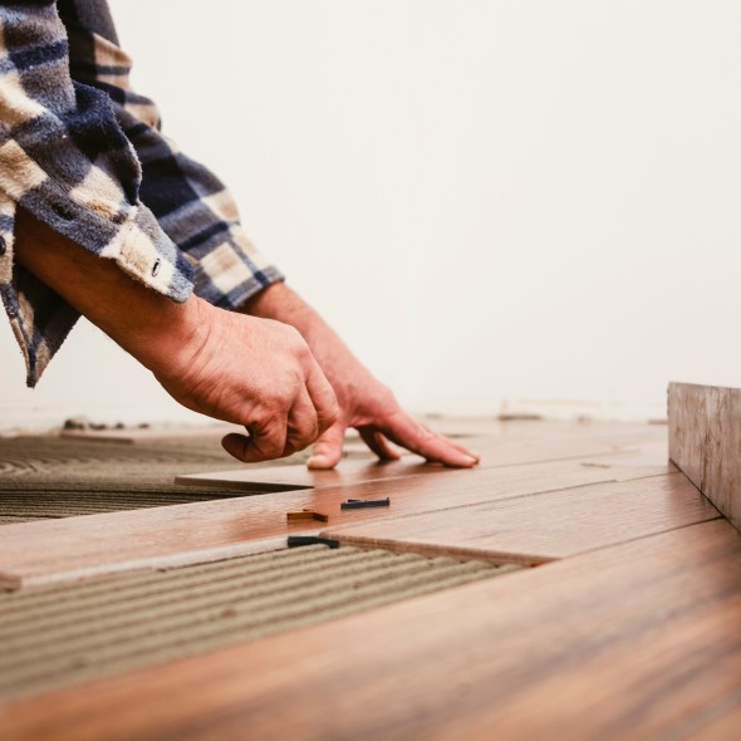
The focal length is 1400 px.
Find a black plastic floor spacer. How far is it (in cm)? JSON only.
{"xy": [364, 504], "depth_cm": 117.5}
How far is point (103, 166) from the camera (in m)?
1.17
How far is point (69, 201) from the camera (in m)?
1.13
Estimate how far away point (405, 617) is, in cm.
81.0
